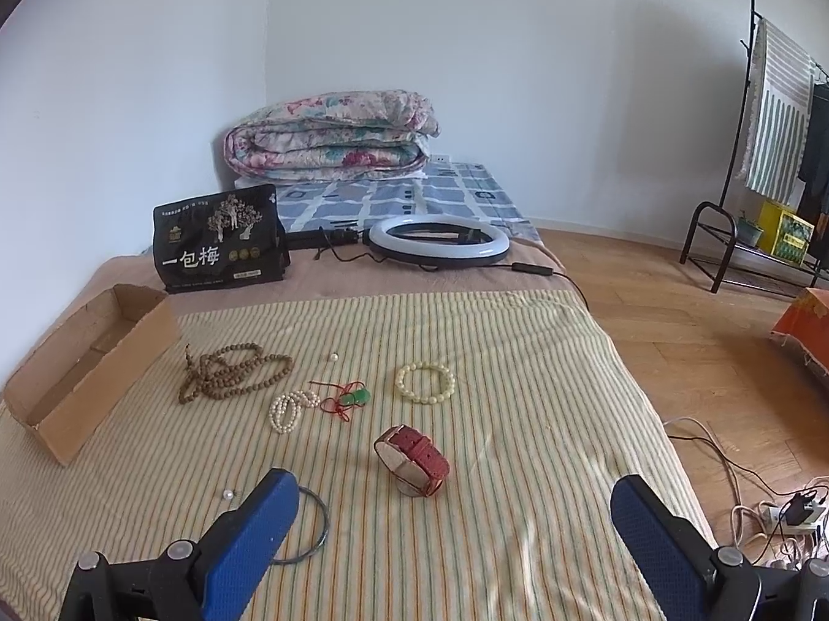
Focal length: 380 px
At the same distance, could all of the black snack bag at (225, 239) be captured in a frame sized to just contain the red watch?
Answer: no
If someone blew on the black snack bag at (225, 239) from the side facing the middle of the photo, which way would it drift in the image, right or left?
Answer: left
Which would hide a larger part of the camera image when carried close to the lens, the black snack bag at (225, 239) or the red watch?
Answer: the black snack bag
